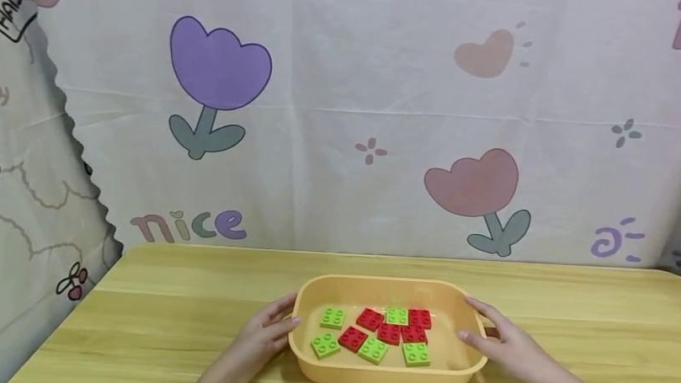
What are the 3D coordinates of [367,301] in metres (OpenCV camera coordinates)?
(0.041, 0.186, 0.587)

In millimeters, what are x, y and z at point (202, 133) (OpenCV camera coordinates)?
(-215, -100, 610)

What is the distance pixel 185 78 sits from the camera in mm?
565

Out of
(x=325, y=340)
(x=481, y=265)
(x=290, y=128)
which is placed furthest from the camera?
(x=481, y=265)

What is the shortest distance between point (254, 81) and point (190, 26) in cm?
11.2

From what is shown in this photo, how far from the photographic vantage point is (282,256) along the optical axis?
699mm

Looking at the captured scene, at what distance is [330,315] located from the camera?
563 millimetres

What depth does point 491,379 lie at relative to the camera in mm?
494

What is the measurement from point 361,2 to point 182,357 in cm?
56.8

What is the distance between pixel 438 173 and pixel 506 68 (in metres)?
0.20

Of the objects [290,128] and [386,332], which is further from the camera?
[290,128]

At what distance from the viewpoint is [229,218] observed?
0.70m

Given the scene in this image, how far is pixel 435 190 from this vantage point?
25.58 inches

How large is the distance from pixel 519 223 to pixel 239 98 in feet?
1.69

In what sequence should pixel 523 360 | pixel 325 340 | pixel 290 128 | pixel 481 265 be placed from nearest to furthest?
pixel 523 360, pixel 325 340, pixel 290 128, pixel 481 265

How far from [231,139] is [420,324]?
0.42 meters

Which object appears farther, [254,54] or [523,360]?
[254,54]

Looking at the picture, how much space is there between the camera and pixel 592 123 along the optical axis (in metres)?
0.58

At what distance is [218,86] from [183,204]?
0.24 metres

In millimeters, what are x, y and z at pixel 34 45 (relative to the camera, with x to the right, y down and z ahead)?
(-411, -217, 532)

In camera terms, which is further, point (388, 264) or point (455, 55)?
point (388, 264)

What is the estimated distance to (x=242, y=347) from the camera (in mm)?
431

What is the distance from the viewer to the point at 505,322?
466mm
